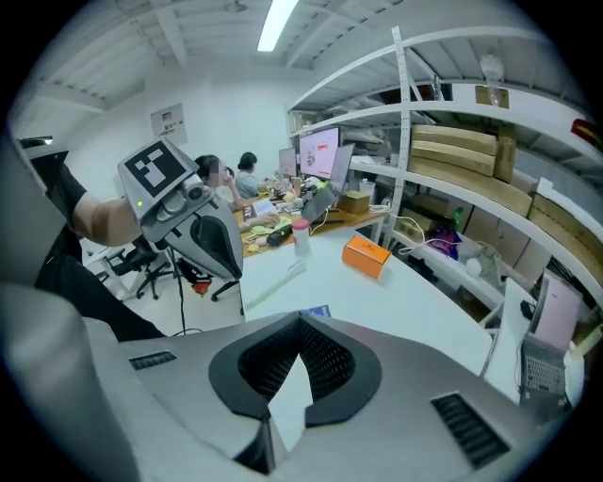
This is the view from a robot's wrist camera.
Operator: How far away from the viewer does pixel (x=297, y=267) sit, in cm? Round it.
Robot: approximately 63 centimetres
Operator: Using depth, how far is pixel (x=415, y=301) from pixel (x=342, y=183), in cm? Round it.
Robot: approximately 67 centimetres
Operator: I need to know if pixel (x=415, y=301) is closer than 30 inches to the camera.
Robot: yes
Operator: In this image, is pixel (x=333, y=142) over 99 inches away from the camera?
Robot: no
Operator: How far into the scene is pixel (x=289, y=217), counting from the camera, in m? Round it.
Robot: approximately 1.08 metres
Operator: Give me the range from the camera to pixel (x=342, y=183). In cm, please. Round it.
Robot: approximately 74 centimetres
